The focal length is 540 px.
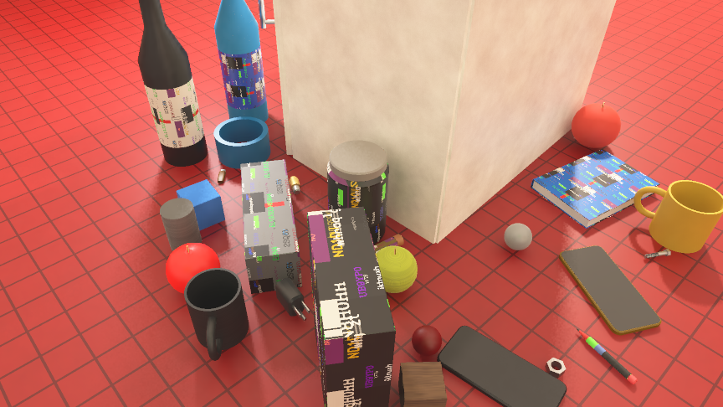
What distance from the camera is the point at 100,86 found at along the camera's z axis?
1.142 m

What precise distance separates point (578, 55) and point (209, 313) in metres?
0.702

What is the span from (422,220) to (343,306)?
0.355m

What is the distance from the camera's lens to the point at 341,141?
835 millimetres

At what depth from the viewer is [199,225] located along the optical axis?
80.7 cm

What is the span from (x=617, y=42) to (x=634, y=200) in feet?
2.294

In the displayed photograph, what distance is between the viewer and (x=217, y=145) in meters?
0.924

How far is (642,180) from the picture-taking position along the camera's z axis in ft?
2.940

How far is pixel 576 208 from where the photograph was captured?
0.840m

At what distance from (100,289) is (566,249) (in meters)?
0.664

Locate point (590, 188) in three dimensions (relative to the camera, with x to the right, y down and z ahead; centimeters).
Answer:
(37.5, -2.5, 87.9)

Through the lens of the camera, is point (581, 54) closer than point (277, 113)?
Yes

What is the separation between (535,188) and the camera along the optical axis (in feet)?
2.951

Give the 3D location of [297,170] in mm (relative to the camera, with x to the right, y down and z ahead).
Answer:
(-112, -58, 931)

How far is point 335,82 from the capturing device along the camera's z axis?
2.549ft

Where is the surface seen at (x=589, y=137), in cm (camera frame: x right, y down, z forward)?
(40.8, -11.8, 95.9)

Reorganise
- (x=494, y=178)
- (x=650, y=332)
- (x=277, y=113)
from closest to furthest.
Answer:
1. (x=650, y=332)
2. (x=494, y=178)
3. (x=277, y=113)

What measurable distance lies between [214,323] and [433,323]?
0.274 m

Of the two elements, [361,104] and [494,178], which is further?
[494,178]

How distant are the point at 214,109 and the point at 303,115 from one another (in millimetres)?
292

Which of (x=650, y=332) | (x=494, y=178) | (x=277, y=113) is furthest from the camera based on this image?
(x=277, y=113)

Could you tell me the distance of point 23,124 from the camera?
3.369 ft
